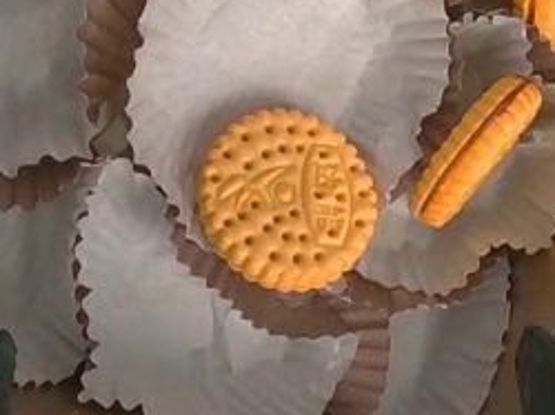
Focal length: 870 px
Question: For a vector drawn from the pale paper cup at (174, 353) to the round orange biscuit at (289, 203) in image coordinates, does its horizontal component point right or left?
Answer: right

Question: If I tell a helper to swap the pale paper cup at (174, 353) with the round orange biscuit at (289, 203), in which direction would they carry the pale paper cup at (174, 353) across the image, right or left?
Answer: right

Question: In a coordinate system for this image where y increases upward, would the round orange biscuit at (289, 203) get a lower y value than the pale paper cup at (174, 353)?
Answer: no

